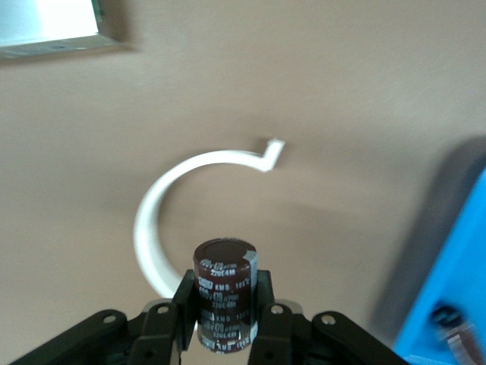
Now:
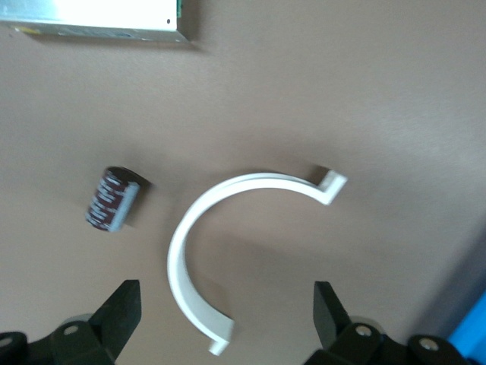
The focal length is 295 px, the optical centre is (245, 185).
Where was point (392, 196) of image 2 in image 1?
[337, 155]
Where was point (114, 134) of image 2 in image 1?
[74, 139]
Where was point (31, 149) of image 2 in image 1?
[7, 164]
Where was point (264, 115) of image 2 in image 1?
[201, 98]
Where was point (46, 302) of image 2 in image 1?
[47, 301]
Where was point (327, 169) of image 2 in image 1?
[268, 138]
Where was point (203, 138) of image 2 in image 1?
[151, 129]
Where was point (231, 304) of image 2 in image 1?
hidden
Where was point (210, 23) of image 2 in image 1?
[136, 24]
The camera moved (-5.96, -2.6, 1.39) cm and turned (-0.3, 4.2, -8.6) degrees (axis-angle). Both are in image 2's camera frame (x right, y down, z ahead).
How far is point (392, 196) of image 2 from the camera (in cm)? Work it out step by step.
In image 1: (337, 155)
Lens distortion: small
With the camera's turn undone = (337, 155) rotated by (0.3, -4.2, 8.6) degrees = (317, 166)
Shift in x = 317 - 392 = -75 px
Pixels from centre = 317 - 245 = 72 px
Depth = (focal length * move right - pixels from centre * move ahead) / shift = (295 * (-5.96) - 72 * 1.39) / (-75) = (-1758.2 - 100.08) / (-75) = -1858.28 / (-75) = 24.8 cm
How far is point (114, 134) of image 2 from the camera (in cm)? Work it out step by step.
In image 1: (74, 139)
Lens distortion: small
With the camera's turn undone = (74, 139) rotated by (0.3, -4.2, 8.6) degrees = (53, 107)
Shift in x = 53 - 114 = -61 px
Pixels from centre = 53 - 245 = -192 px
Depth = (focal length * move right - pixels from centre * move ahead) / shift = (295 * (-5.96) - (-192) * 1.39) / (-61) = (-1758.2 - (-266.88)) / (-61) = -1491.32 / (-61) = 24.4 cm
